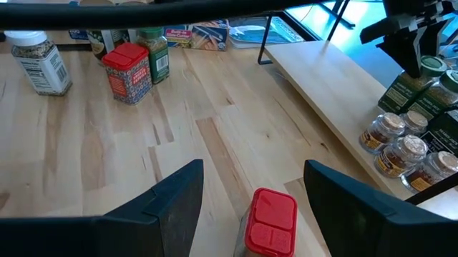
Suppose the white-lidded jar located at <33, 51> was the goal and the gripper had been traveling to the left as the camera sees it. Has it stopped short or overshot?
stopped short
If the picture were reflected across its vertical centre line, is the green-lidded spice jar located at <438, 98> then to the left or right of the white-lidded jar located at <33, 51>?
left
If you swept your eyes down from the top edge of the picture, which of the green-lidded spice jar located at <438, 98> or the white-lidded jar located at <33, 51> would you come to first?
the white-lidded jar
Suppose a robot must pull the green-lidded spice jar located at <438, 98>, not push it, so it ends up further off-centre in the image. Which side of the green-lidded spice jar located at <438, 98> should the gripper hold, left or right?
right
